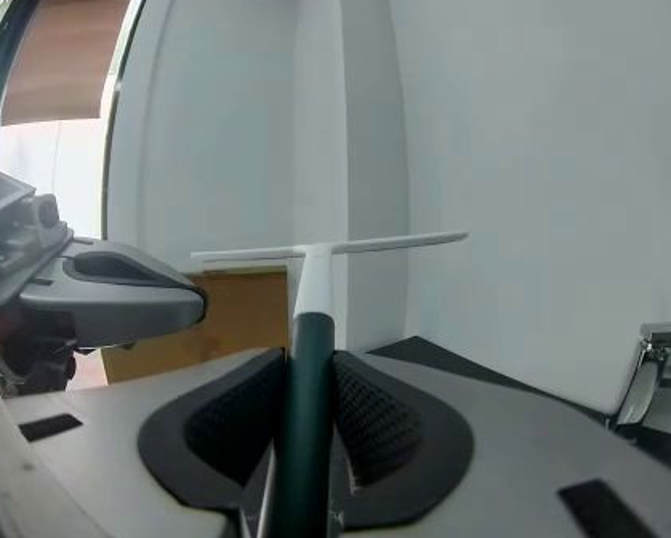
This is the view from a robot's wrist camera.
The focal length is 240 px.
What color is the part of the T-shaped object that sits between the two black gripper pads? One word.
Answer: Green
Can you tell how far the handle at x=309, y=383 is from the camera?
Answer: 10.5 centimeters
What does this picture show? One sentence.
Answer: A close-up view from a gripper holding a T-shaped tool with a dark green shaft and white crosspiece, in a pale-walled room.
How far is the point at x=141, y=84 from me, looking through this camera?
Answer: 49.7 centimeters
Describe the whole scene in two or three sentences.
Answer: A gripper with two black textured pads is holding a dark green stick with a white T-shaped end. Behind it are plain pale walls and a brown panel, with a bright window and a brown shade at the left. A grey mechanical part sticks in from the left, and there's a shiny metal piece at the right edge.
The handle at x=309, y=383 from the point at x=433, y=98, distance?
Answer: 66.1 centimeters
